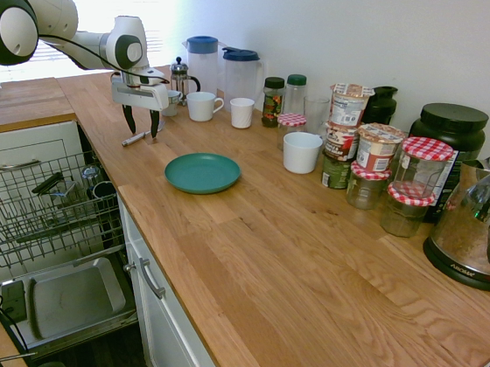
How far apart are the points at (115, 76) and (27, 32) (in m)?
0.552
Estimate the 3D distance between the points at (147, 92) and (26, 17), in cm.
49.7
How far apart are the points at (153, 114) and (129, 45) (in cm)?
22.4
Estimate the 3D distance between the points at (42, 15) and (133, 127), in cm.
52.5
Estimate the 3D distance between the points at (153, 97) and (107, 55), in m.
0.180
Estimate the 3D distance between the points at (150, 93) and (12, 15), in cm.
51.7
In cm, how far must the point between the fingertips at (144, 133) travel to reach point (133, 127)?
4.4
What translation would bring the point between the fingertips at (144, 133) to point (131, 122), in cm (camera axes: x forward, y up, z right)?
-0.8, 3.3, -4.1
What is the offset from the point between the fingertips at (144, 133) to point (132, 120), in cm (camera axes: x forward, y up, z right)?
-0.8, 4.2, -3.8
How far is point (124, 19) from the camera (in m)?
0.888
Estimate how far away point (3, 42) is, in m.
0.489
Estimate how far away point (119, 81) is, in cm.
103.3
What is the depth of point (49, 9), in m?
0.606
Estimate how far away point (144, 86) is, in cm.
97.4
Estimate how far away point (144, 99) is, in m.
1.012
